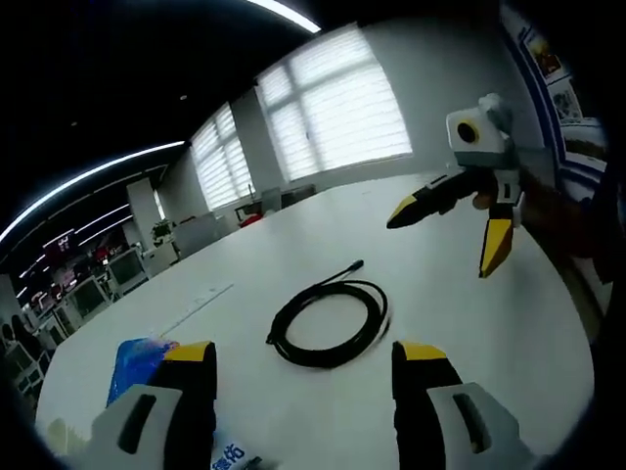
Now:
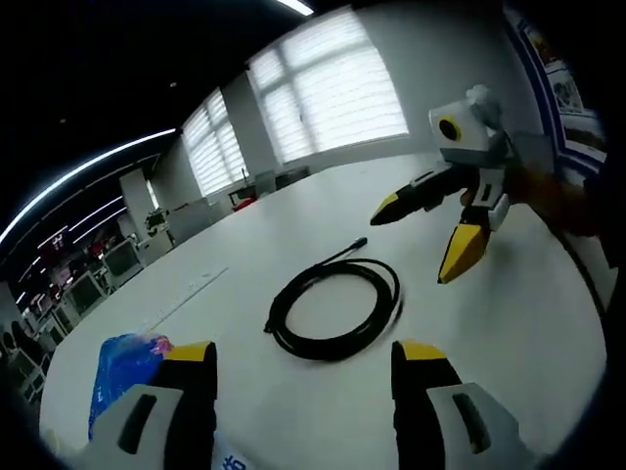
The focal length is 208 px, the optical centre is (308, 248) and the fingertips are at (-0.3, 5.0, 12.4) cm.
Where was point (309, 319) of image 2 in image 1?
[307, 333]
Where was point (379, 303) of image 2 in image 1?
[369, 318]
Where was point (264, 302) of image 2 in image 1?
[267, 317]
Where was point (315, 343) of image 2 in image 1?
[313, 353]
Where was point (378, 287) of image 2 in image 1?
[368, 305]
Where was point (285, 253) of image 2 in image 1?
[289, 270]
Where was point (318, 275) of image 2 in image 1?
[316, 295]
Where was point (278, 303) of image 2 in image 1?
[279, 318]
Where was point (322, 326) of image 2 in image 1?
[319, 338]
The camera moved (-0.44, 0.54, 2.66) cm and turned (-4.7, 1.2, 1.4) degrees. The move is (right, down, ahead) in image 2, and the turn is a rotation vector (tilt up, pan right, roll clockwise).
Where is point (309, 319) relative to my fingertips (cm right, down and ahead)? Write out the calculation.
Same point in image 1: (307, 333)
Lens distortion: small
With the camera's turn undone = (307, 333) rotated by (4.7, -1.2, -1.4) degrees = (305, 314)
Shift in y = 314 - 319 = -5 px, too small to triangulate
Depth ~ 19.8 cm
Right of the camera ~ 0.1 cm
Down from the camera ~ 7.0 cm
Offset = (right, down, depth) - fingertips = (0.1, 7.0, 19.8) - (-0.3, 5.0, 12.4) = (0.4, 2.0, 7.4) cm
Between the fingers? no
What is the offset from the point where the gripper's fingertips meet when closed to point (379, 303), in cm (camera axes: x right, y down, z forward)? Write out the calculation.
Same point in image 1: (369, 318)
Lens distortion: too large to triangulate
Depth ~ 17.7 cm
Right of the camera ~ 6.5 cm
Down from the camera ~ 4.9 cm
Offset = (right, down, depth) - fingertips = (6.5, 4.9, 17.7) - (-0.3, 5.0, 12.4) = (6.8, -0.1, 5.3) cm
Between the fingers? no
